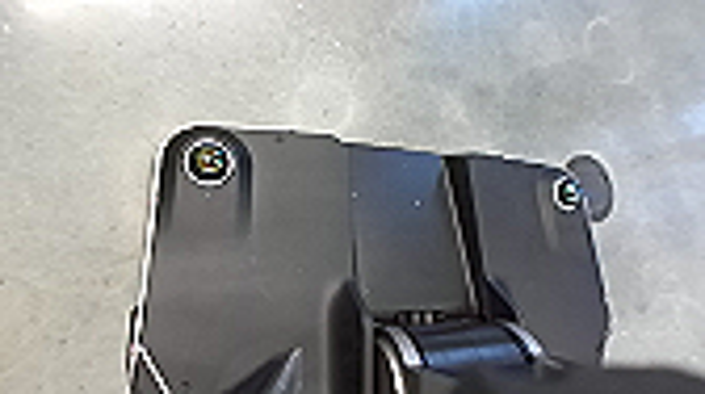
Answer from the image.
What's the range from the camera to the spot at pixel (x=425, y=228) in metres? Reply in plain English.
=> 0.556 m or so.
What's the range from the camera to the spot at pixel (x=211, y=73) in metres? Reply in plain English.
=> 0.773 m or so.
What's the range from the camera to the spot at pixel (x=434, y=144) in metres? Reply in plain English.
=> 0.919 m or so.
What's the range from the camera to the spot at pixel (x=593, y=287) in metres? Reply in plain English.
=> 0.603 m or so.
